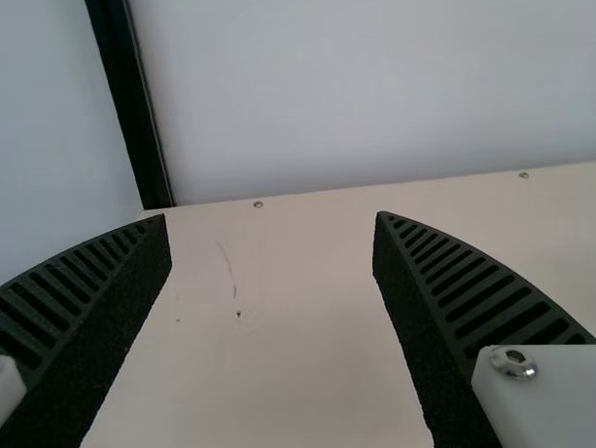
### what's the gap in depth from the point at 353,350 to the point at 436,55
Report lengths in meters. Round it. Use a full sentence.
Compared with the point at 353,350, the point at 436,55 is farther from the lens by 0.18 metres.

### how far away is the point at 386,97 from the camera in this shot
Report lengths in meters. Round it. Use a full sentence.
The distance between the camera and the point at 386,97 comes out to 0.56 metres.

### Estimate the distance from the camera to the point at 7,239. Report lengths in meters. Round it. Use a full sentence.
The estimated depth of the point at 7,239 from the camera is 0.58 metres.

